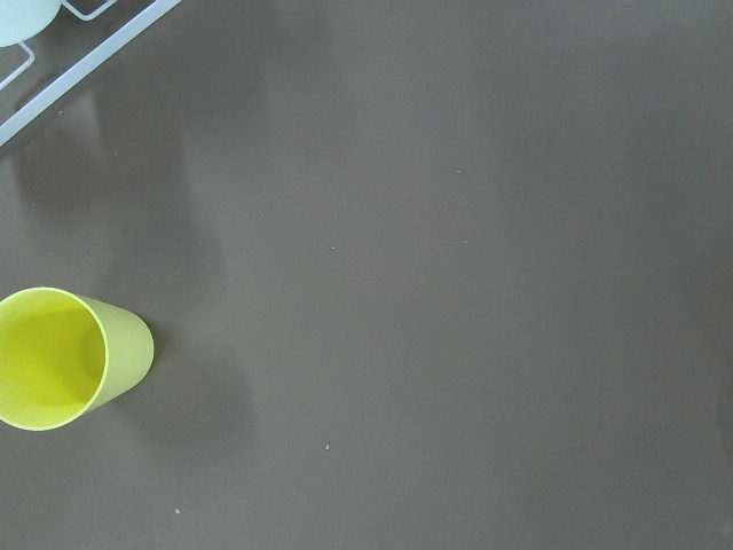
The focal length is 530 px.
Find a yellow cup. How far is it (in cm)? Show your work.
Pixel: (64, 358)
Endpoints: (77, 296), (77, 417)
Span in the image = 417 - 296 = 121 px
Actual span ~ 7.0 cm
Distance = focal length * actual span / span in the image = 530 * 7.0 / 121 = 30.7 cm
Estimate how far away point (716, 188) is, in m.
0.356
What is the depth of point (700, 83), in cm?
36.2
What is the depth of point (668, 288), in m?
0.352
